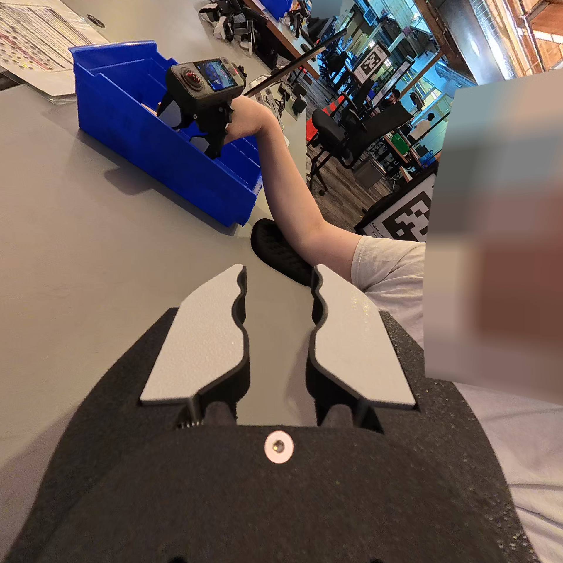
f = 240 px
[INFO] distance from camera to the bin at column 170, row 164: 0.376 metres.
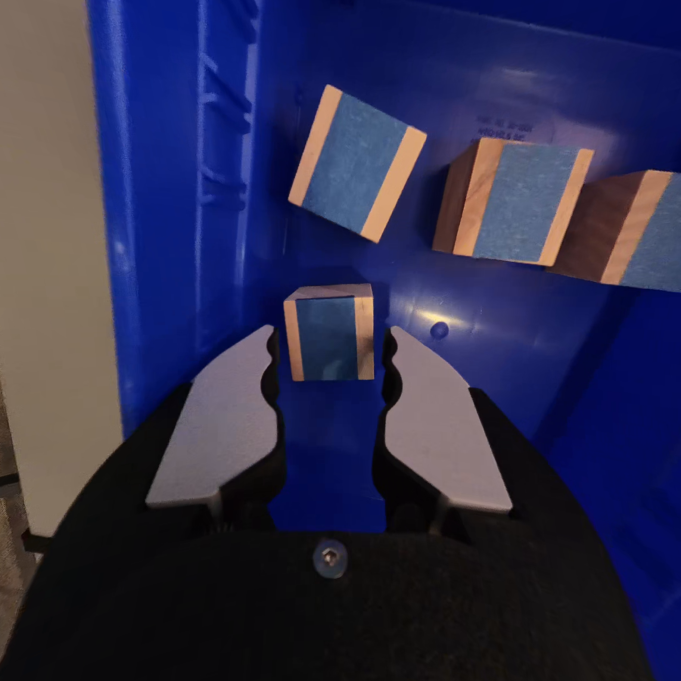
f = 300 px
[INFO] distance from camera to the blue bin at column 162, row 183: 0.069 metres.
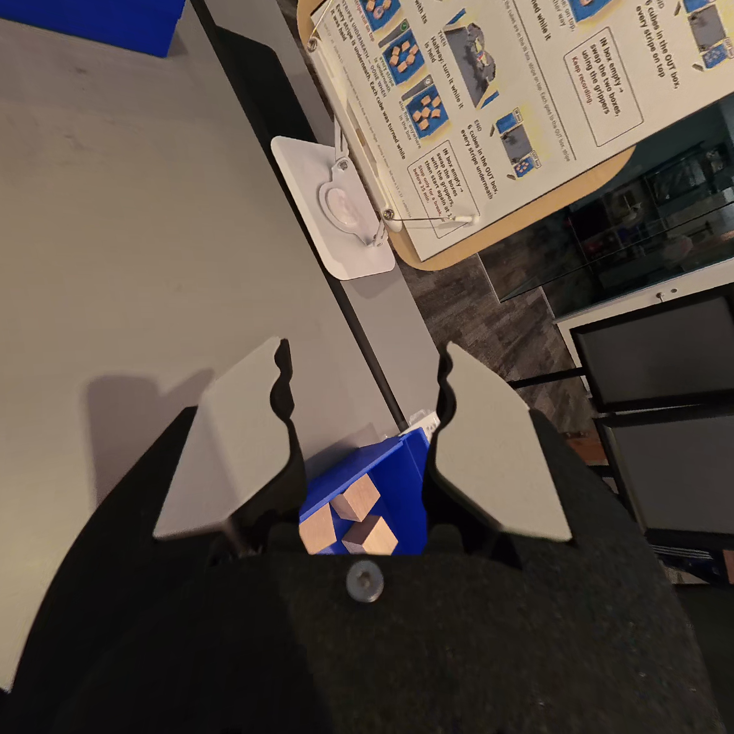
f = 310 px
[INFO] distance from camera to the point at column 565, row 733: 0.036 metres.
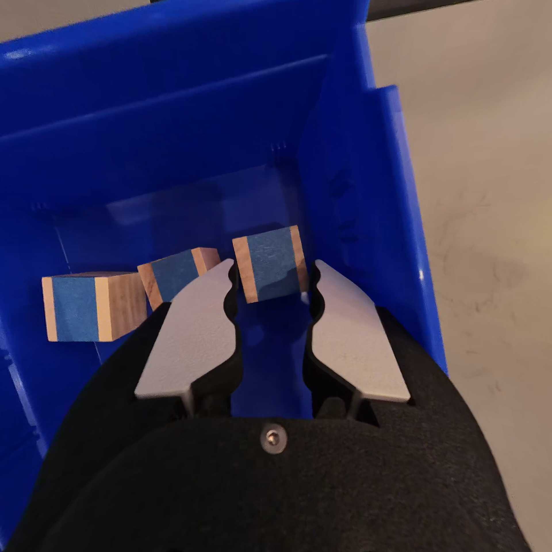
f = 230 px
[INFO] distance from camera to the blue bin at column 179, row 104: 0.096 metres.
